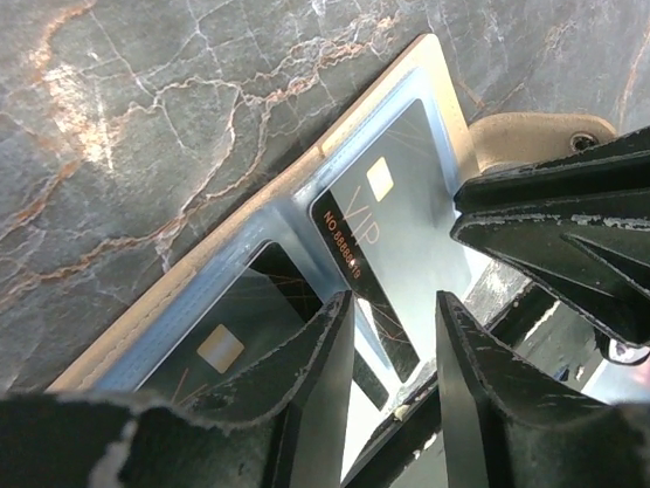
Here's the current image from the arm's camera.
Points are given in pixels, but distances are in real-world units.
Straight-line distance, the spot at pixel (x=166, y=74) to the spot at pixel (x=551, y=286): 13.3 centimetres.
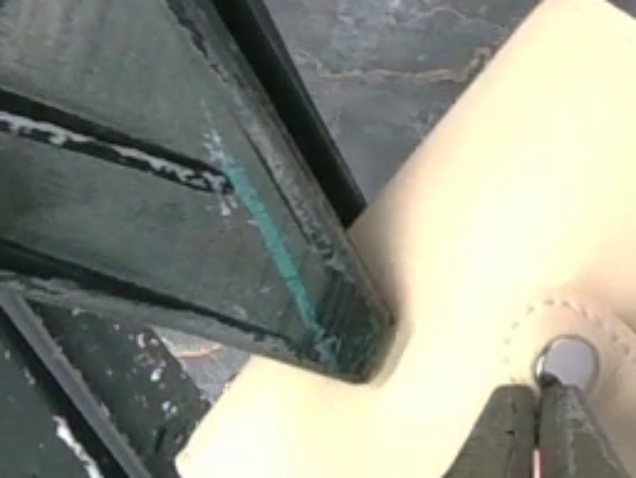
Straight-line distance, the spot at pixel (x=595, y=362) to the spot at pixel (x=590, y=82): 4.3 centimetres.
